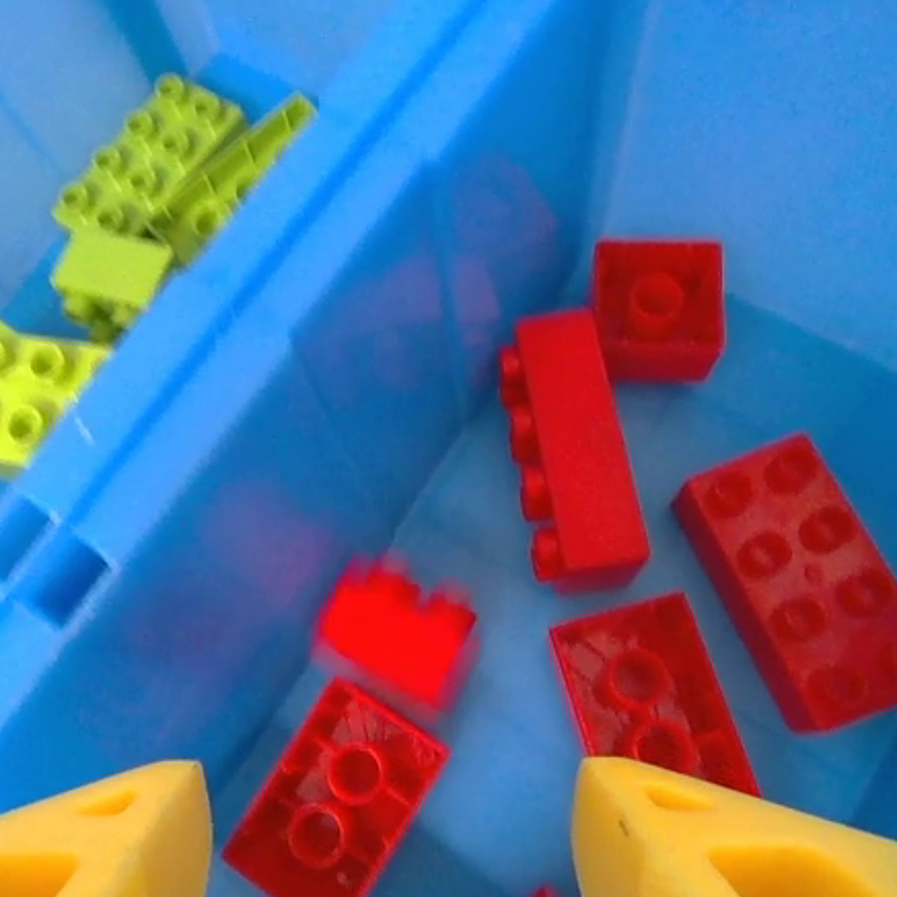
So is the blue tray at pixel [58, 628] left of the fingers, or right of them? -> Left, I think.
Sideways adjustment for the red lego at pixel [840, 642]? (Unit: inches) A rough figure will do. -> Around 4 inches to the right.
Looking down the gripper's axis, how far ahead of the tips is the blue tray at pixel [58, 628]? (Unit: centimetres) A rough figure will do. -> Approximately 2 centimetres.
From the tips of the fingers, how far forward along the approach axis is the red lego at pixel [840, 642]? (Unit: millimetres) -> That'd be 77 millimetres.
